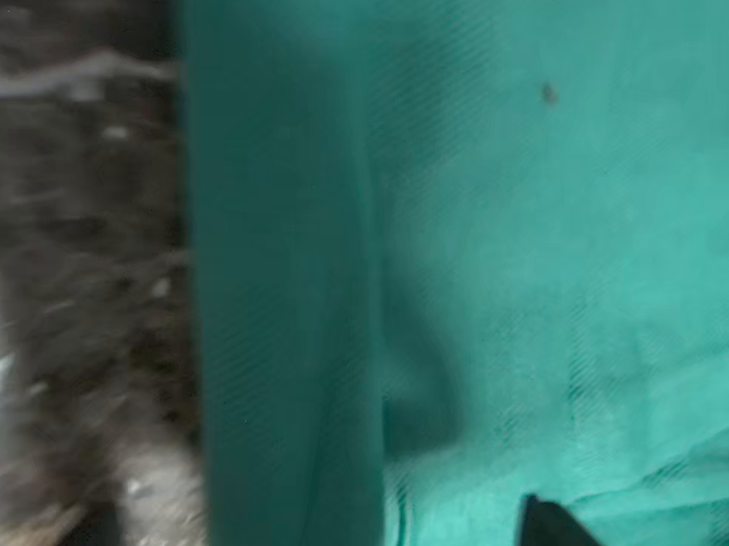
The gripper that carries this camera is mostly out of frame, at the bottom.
**Question:** Left or right: which way must the jaws travel to line up with the teal cloth at [627, 125]? Answer in a sentence.
**Answer:** I'm going with right.

**Question:** How far past the fingertips, in the pointing direction, is the teal cloth at [627, 125]? Tell me briefly.
**Answer:** Something like 3.8 centimeters.

**Question:** vertical distance from gripper axis to the teal cloth at [627, 125] (gripper frame)? Tell me briefly.
**Answer:** 6.2 centimeters up.

